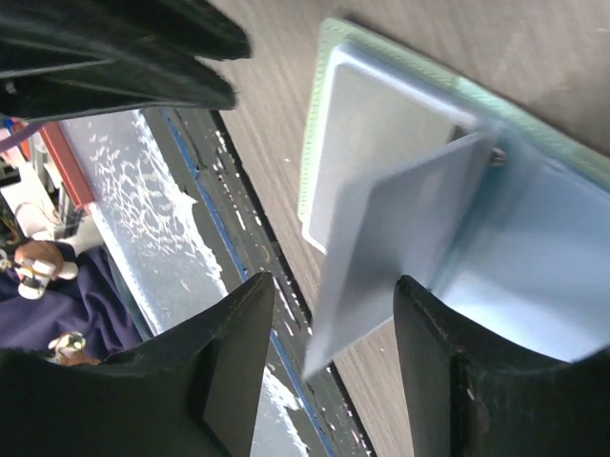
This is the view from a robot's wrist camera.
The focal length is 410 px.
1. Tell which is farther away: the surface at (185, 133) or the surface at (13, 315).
surface at (13, 315)
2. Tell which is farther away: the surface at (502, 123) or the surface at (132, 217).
surface at (132, 217)
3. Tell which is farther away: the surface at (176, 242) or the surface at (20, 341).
surface at (20, 341)
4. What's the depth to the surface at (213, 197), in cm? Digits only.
31.4
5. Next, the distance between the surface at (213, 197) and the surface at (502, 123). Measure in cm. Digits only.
23.1
